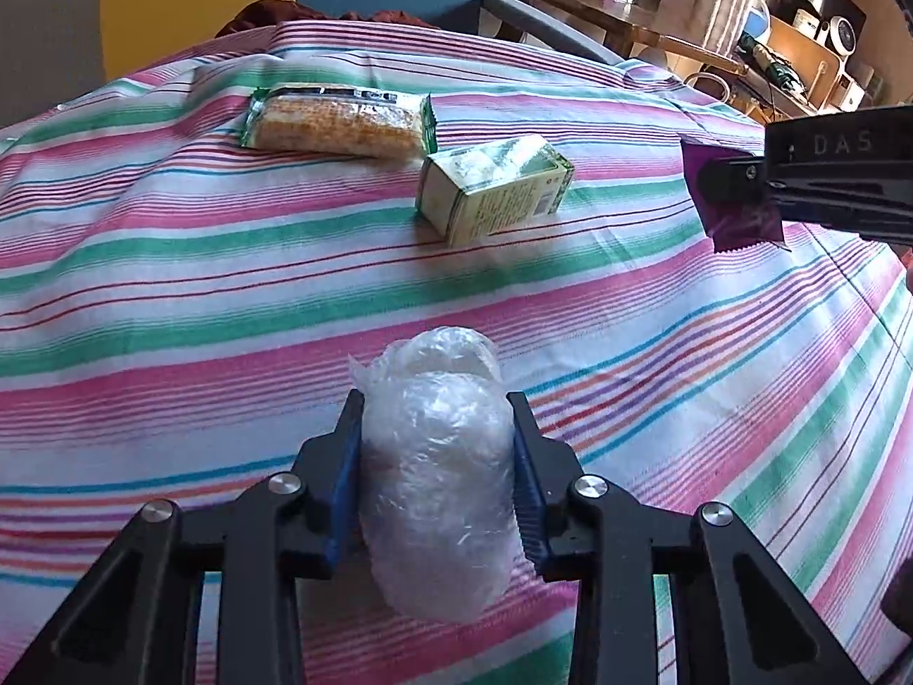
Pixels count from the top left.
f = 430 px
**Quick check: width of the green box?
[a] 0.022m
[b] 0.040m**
b

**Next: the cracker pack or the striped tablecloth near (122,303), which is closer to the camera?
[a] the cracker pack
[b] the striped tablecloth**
b

